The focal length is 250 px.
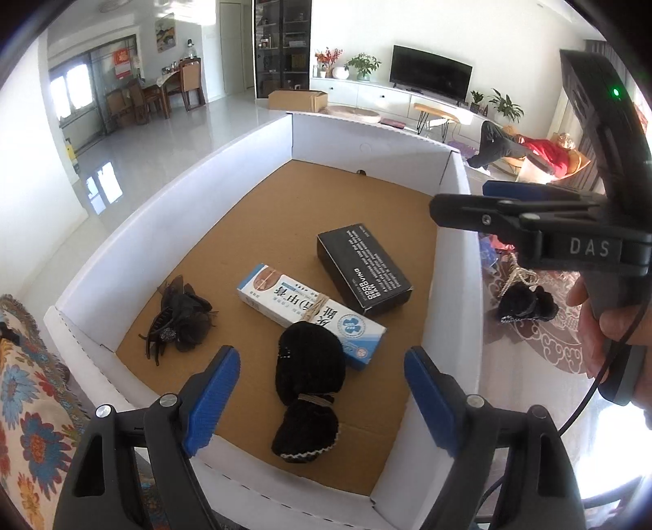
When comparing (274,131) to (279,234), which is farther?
(274,131)

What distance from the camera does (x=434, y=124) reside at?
2065 mm

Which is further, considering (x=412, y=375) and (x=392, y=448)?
(x=392, y=448)

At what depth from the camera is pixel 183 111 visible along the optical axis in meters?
2.934

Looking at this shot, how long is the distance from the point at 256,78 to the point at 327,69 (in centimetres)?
99.5

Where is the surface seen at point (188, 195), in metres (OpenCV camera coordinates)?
(-0.154, -0.103, 0.254)

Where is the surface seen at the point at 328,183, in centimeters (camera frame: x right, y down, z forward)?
(1.5, -16.3, 38.8)

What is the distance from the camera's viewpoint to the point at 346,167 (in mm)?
423

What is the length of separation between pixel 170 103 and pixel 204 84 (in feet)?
2.055

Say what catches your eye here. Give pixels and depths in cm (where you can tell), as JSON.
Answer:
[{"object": "TV", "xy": [429, 78]}, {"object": "floral cloth", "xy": [29, 391]}, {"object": "long white cabinet", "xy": [378, 96], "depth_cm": 214.9}, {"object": "glossy floor", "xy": [183, 135], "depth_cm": 216.9}, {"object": "cardboard carton", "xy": [298, 100], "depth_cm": 223.5}]

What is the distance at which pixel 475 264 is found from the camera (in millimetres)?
158

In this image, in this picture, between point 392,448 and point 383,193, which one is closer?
point 392,448

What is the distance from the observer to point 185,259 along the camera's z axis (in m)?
0.280

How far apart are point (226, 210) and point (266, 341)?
211 millimetres

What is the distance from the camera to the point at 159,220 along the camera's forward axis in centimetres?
22.7

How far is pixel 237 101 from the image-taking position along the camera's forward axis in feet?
9.552

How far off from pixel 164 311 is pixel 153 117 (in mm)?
4728

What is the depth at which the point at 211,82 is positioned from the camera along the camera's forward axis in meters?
2.787
